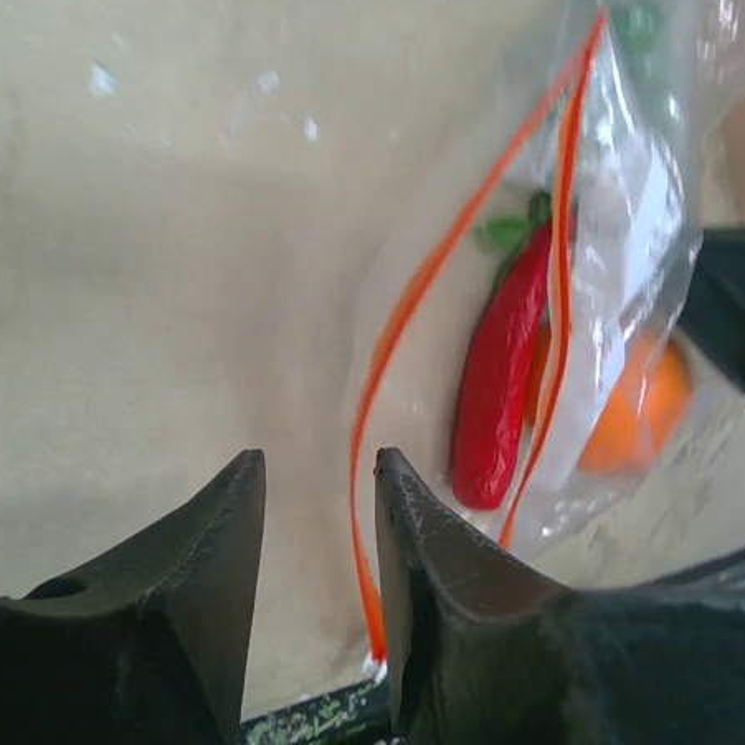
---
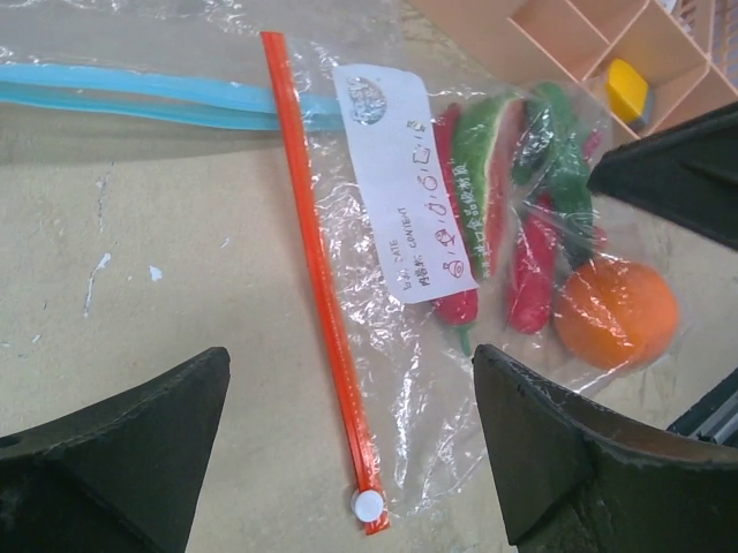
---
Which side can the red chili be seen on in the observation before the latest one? right
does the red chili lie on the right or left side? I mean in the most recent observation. right
